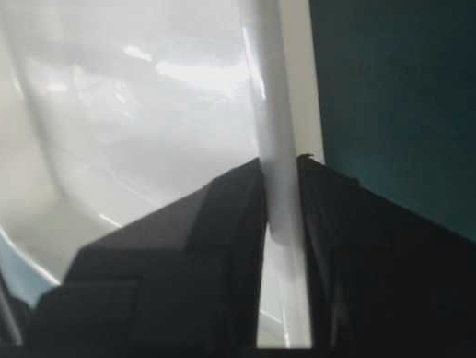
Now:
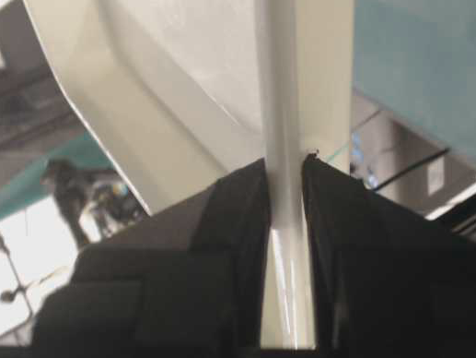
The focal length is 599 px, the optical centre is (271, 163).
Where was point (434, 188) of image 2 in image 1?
out of view
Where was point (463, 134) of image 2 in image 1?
out of view
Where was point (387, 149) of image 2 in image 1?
out of view
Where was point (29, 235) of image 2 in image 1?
out of view
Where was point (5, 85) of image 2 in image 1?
out of view
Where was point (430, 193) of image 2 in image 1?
out of view
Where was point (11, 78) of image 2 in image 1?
out of view
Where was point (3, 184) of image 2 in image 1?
out of view
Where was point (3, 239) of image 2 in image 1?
out of view
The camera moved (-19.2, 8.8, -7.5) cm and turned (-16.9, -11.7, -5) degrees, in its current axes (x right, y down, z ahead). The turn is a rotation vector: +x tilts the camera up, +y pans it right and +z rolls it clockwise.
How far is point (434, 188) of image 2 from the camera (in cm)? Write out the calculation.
Match in image 1: out of view, so can't triangulate
Estimated depth ≈ 122.9 cm
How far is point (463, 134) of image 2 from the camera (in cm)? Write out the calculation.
Match in image 1: out of view, so can't triangulate
Estimated depth ≈ 58.9 cm
